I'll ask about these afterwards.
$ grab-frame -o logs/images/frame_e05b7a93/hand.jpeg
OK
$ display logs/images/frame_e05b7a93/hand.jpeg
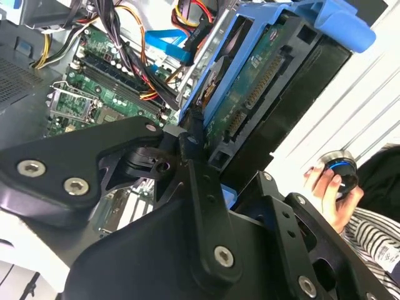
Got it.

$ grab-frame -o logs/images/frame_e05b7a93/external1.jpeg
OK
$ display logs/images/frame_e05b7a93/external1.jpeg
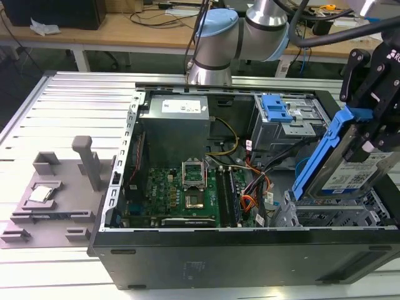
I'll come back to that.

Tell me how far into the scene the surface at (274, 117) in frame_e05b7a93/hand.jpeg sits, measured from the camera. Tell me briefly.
Estimated at 10.7 centimetres.
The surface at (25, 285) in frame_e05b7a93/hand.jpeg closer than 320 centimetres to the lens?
yep
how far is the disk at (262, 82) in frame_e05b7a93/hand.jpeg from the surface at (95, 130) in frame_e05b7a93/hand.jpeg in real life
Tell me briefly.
About 7.0 centimetres apart.
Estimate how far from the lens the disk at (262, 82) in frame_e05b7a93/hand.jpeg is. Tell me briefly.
10.5 centimetres, roughly.
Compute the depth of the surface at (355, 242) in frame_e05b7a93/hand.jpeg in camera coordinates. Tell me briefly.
Approximately 76.0 centimetres.
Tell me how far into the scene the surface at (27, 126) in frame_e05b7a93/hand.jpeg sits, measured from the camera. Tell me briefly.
I'd say 36.6 centimetres.
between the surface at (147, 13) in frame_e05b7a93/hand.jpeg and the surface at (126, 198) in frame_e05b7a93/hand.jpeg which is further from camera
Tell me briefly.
Looks like the surface at (126, 198) in frame_e05b7a93/hand.jpeg.
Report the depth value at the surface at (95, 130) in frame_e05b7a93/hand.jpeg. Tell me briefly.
Approximately 8.9 centimetres.
